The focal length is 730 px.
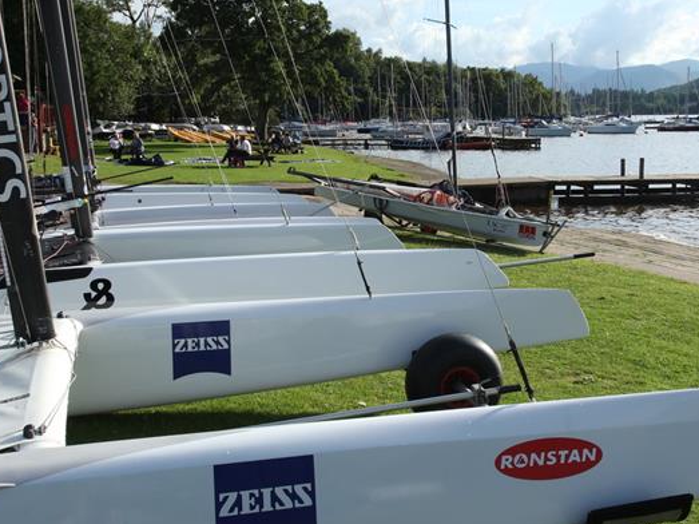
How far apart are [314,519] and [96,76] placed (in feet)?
101

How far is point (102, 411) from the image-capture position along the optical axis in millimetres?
4384

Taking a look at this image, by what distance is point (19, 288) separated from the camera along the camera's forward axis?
3432 millimetres

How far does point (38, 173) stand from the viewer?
16.1 meters

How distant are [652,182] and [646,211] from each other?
322 cm

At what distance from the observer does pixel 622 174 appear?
93.0ft

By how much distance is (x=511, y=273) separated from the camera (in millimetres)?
9762

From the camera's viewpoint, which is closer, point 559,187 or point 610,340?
point 610,340

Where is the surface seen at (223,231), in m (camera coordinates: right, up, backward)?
(-1.30, 0.32, -7.62)

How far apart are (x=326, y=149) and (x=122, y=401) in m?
42.9

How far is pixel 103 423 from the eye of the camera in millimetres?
4721

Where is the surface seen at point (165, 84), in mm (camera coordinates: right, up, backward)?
(-12827, 12373, -51185)

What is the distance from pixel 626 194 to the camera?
2608 cm

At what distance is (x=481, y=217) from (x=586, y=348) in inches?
297

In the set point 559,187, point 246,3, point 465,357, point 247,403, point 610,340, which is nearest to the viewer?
point 465,357

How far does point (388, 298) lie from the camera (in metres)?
4.70

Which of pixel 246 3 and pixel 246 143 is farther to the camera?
pixel 246 3

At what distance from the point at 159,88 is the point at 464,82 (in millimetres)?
32366

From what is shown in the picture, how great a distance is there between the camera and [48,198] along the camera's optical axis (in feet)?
30.2

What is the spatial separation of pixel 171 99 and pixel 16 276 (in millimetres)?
57850

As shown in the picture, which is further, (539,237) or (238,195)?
(539,237)

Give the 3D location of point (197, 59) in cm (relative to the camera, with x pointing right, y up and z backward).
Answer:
(-865, 1155, -4168)

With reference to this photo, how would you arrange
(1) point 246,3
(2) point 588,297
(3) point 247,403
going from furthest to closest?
1. (1) point 246,3
2. (2) point 588,297
3. (3) point 247,403
